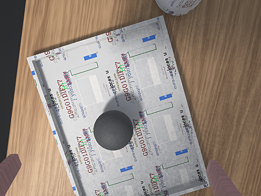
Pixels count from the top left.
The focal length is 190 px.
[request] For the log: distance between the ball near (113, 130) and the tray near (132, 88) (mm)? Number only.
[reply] 61
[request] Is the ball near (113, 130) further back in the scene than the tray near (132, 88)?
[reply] No
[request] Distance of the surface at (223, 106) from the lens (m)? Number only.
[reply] 0.235
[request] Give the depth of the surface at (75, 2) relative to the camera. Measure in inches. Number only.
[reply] 8.6
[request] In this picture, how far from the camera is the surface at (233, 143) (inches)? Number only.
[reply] 9.4
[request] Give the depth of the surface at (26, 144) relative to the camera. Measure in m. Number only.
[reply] 0.230
